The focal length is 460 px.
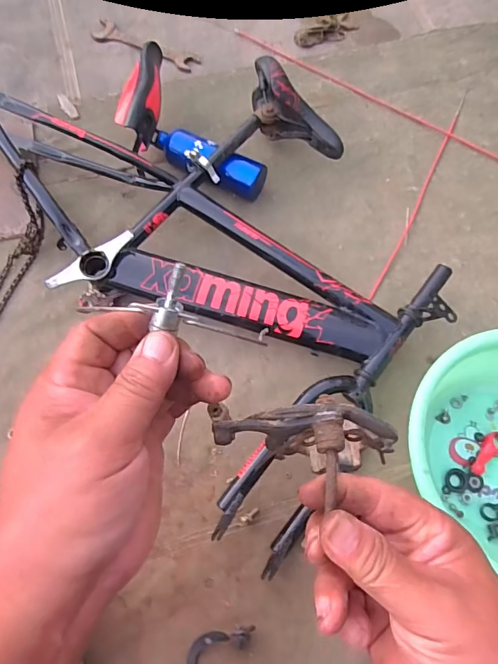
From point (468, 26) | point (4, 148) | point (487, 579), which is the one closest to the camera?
point (487, 579)

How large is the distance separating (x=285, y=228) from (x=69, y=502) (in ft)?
2.435

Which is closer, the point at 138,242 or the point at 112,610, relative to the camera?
the point at 112,610

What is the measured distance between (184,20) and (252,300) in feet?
2.331

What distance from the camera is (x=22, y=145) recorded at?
0.843m

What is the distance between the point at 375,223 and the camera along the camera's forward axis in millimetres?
877

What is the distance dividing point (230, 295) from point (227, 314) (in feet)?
0.107

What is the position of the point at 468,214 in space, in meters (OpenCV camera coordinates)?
(0.424, -0.227, 0.881)

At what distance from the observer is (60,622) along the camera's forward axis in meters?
0.189

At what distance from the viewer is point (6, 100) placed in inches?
29.38

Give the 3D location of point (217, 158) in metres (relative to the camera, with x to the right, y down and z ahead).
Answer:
(-0.055, -0.306, 0.803)

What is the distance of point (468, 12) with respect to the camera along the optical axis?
1.075m

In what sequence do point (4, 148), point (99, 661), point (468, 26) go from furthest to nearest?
1. point (468, 26)
2. point (4, 148)
3. point (99, 661)

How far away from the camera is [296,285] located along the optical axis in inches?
31.59

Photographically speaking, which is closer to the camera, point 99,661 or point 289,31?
point 99,661

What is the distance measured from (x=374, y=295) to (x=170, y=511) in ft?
1.641

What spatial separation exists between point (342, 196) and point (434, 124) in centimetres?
27.6

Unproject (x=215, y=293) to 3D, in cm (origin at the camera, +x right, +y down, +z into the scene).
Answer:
(-5.4, -6.2, 72.7)

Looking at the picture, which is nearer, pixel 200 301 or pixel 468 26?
pixel 200 301

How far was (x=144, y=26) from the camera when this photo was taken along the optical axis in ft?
3.241

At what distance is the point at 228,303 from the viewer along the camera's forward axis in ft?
2.388

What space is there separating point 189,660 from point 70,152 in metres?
0.861

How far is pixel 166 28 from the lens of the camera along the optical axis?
99.9 cm
